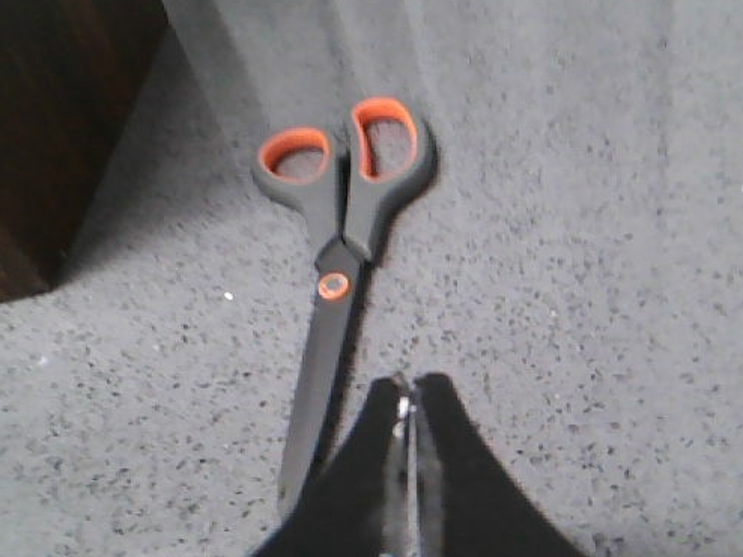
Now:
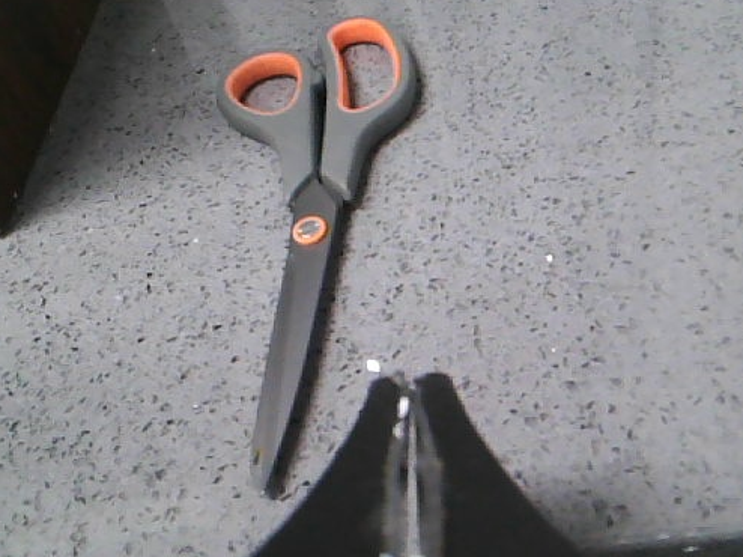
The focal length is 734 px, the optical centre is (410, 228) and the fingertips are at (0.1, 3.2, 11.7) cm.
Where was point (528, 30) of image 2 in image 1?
[535, 110]
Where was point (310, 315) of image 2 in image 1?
[333, 362]
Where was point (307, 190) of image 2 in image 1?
[331, 250]
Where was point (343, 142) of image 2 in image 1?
[365, 207]
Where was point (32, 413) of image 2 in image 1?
[75, 452]
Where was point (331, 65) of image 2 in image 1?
[355, 139]
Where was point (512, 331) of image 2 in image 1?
[519, 379]
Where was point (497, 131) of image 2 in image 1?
[506, 199]
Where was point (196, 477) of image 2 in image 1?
[226, 511]
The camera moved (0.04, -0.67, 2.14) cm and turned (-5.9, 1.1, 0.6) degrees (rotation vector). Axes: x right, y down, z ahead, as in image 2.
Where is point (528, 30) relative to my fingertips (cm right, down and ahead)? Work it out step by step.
Same point in image 1: (535, 110)
Lens distortion: small
Without the rotation = (535, 110) rotated by (5.9, -1.1, -0.6) degrees = (521, 30)
Disparity in x = 521 - 528 = -7 px, too small to triangulate
Estimated depth ≈ 30.2 cm
Right of the camera = (x - centre x) × depth / focal length = (528 - 410) × 30.2 / 734 = 4.9 cm
Down from the camera = (y - centre y) × depth / focal length = (30 - 228) × 30.2 / 734 = -8.1 cm
From the fingertips = (right, down, depth) - fingertips = (4.9, -8.1, 30.2) - (0.1, 3.2, 11.7) = (4.8, -11.3, 18.5) cm
Between the fingers? no
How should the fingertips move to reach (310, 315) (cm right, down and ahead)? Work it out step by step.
Same point in image 1: (333, 362)
Lens distortion: small
Without the rotation = (333, 362) rotated by (5.9, -1.1, -0.6) degrees = (321, 286)
Disparity in y = 286 - 315 = -29 px
Pixels from centre = 286 - 228 = 58 px
Depth = (focal length × move down - pixels from centre × move ahead) / disparity = (734 × (-0.67) - 58 × 2.14) / (-29) = (-491.78 - 124.12) / (-29) = -615.9 / (-29) = 21.2 cm
Right of the camera = (x - centre x) × depth / focal length = (310 - 410) × 21.2 / 734 = -2.9 cm
Down from the camera = (y - centre y) × depth / focal length = (315 - 228) × 21.2 / 734 = 2.5 cm
From the fingertips = (right, down, depth) - fingertips = (-2.9, 2.5, 21.2) - (0.1, 3.2, 11.7) = (-3.0, -0.7, 9.5) cm
Between the fingers? no
